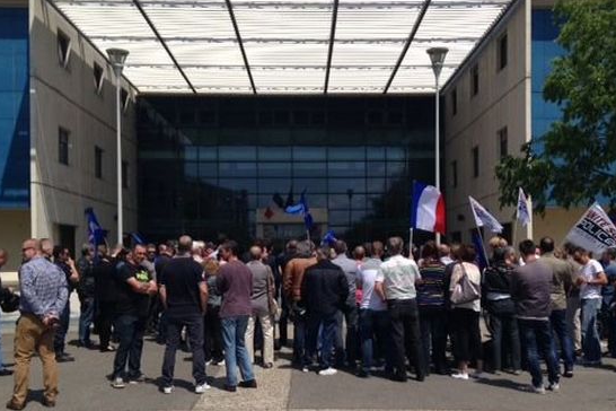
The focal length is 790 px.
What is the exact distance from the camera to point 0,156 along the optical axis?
78.4 ft

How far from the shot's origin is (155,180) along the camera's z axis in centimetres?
3791

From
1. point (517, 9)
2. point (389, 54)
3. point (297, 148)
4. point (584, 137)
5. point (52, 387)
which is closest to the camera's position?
point (52, 387)

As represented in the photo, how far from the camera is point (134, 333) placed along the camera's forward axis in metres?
10.3

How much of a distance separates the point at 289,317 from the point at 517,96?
549 inches

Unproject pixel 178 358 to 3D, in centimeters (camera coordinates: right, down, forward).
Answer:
(-207, 245, 1263)

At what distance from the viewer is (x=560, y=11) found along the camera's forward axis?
48.4 ft

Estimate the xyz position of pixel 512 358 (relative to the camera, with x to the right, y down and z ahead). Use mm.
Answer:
(2929, 2187, 11216)

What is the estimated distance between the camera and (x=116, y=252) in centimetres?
1222

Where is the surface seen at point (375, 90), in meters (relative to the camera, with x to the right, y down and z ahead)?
(3.11, -5.30, 36.30)

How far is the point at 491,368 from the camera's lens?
11352 millimetres

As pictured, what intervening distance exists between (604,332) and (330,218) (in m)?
23.9

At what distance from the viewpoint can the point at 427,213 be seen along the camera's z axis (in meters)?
14.9

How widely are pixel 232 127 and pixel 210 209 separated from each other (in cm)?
411

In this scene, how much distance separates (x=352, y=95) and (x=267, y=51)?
9776 mm

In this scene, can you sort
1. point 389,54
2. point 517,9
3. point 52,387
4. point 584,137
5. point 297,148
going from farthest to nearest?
1. point 297,148
2. point 389,54
3. point 517,9
4. point 584,137
5. point 52,387

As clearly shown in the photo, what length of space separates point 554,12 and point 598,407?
925cm

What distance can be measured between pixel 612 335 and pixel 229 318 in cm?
643

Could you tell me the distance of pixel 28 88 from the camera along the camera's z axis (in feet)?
78.5

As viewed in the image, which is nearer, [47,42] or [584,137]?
[584,137]

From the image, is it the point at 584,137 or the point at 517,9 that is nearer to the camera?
the point at 584,137

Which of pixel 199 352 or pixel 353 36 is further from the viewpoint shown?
pixel 353 36

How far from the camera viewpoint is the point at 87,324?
46.1ft
